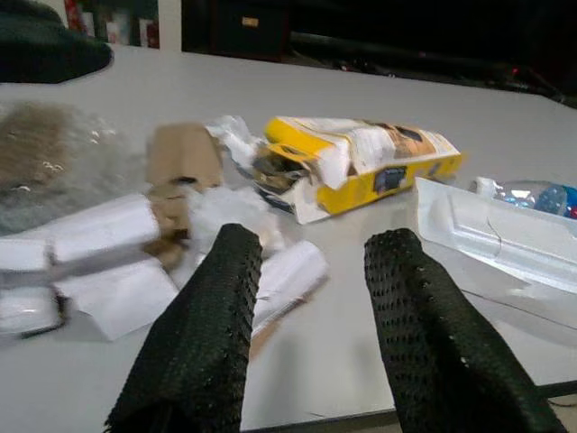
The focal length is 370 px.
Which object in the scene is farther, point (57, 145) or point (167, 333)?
point (57, 145)

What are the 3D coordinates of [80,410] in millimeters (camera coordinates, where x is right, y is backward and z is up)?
(-85, -151, -82)

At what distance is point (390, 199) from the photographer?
0.35 meters

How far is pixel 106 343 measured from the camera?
0.581ft

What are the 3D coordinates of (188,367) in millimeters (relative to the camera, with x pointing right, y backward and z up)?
(-15, -56, -24)

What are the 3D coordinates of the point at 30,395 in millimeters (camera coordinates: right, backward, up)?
(-107, -153, -76)

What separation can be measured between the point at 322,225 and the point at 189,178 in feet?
0.39

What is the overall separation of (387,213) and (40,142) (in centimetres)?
27.3

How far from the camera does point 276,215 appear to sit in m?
0.29

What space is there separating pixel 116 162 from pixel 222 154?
0.304 feet

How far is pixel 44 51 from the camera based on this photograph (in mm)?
152

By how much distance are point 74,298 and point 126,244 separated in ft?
0.12

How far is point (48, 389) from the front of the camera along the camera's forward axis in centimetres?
15.6

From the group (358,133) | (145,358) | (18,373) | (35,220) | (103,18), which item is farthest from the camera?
(103,18)

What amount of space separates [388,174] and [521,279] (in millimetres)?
135

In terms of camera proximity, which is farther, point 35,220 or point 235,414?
point 35,220

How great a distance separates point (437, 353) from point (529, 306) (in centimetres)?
22.5

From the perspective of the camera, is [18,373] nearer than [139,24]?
Yes

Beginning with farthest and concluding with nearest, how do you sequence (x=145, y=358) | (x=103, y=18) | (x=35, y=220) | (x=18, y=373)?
1. (x=103, y=18)
2. (x=35, y=220)
3. (x=18, y=373)
4. (x=145, y=358)

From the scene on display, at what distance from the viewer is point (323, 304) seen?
0.726 ft

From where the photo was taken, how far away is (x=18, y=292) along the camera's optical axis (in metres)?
0.18

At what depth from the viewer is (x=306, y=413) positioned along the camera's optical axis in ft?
0.54

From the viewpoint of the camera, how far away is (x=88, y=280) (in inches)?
7.46
